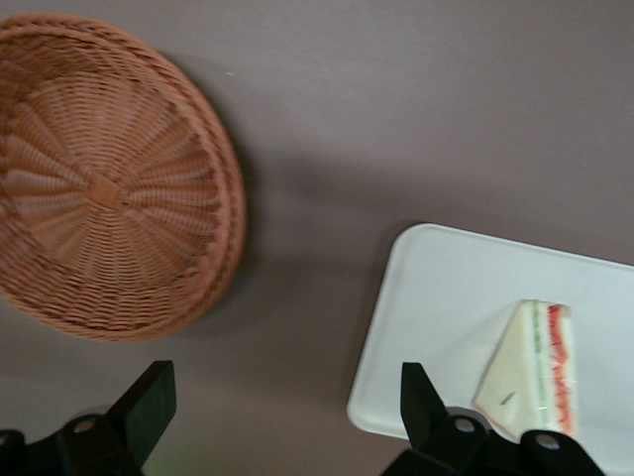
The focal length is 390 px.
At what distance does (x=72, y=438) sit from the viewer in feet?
0.32

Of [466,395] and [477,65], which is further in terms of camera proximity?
[466,395]

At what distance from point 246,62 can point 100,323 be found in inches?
11.59

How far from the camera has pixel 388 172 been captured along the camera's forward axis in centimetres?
36.4

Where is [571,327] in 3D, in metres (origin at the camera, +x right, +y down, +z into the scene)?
(0.255, 0.086, 0.387)

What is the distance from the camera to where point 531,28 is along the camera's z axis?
1.037 feet

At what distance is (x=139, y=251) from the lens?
15.60 inches

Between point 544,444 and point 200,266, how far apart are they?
0.34 m

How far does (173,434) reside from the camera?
49.8 cm

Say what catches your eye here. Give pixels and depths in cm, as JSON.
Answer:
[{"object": "basket", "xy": [110, 189], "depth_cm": 37.6}, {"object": "sandwich", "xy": [530, 362], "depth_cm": 36.7}, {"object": "tray", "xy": [446, 317], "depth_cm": 40.9}]

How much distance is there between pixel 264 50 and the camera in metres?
0.34

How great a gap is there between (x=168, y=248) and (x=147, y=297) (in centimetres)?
6.0

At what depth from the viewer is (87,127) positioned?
0.36m

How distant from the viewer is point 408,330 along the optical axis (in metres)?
0.42

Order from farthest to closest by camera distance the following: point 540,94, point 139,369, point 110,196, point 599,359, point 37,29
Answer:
point 139,369 > point 599,359 > point 110,196 > point 540,94 > point 37,29

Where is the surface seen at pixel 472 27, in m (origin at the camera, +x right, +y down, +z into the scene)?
(0.127, -0.180, 0.319)

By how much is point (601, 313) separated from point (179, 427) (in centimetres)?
50.9

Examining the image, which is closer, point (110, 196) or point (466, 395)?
point (110, 196)
